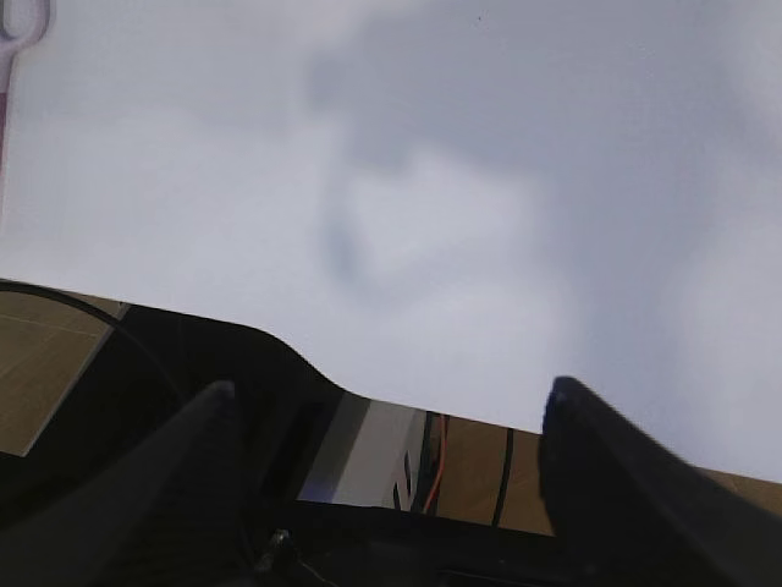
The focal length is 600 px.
Q1. Does the pink scissors lie on the left-hand or right-hand side of the gripper? Tell me briefly.
A1. left

Q2. Up-down offset from the TCP line to the pink scissors, per the wrist camera? Tell me briefly.
A2. Moving 5.4 cm up aligns it.

Q3. Along the approach direction, how far must the gripper still advance to reach the pink scissors? Tell me briefly.
A3. 18.0 cm in the pointing direction.

